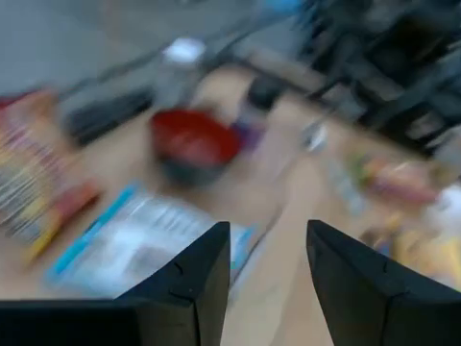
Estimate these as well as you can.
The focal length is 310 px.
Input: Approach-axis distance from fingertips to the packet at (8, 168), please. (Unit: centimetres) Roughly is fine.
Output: Still 13 cm.
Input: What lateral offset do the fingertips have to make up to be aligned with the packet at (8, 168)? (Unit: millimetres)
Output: Roughly 186 mm to the left for the packet at (8, 168).
